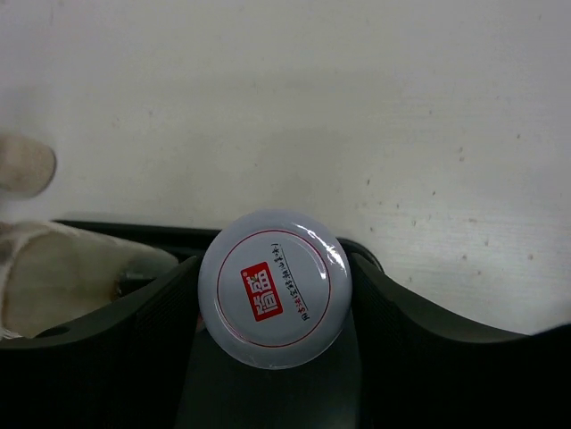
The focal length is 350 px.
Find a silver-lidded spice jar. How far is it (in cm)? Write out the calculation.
Location: (272, 288)
Edges: (275, 210), (275, 368)
Size in pixels = 368 − 210 = 158 px
Actual size ≈ 6.0 cm
Distance from the camera = focal length × actual size ÷ size in pixels = 350 × 6.0 ÷ 158 = 13.3 cm
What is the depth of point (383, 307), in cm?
9.4
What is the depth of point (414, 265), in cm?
27.4
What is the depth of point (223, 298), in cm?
13.7
